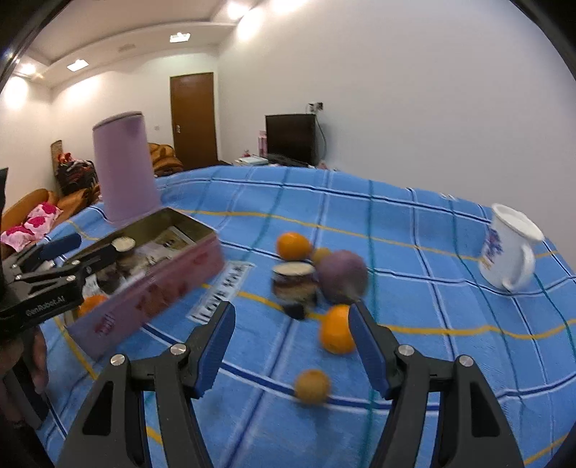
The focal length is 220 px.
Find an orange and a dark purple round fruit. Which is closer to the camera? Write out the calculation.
Orange: at (292, 247), depth ≈ 25.9 cm
Dark purple round fruit: at (342, 272), depth ≈ 18.5 cm
Compare the depths: 18.5 < 25.9
Closer: dark purple round fruit
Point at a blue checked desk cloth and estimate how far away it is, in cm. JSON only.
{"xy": [428, 291], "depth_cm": 21.2}
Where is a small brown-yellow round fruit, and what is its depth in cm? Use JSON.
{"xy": [313, 384], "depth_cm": 12.3}
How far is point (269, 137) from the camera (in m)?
2.102
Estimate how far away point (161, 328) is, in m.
0.176
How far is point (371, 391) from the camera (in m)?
0.131
